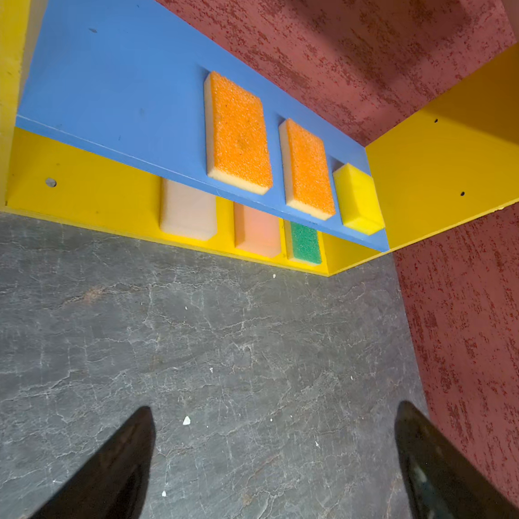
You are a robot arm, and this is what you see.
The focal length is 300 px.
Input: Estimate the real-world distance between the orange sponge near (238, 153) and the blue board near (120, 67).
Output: About 12.4 cm, straight-line.
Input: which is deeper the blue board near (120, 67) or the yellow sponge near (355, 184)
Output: The yellow sponge lies farther out.
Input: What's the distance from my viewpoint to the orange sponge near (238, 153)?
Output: Depth: 30.8 cm.
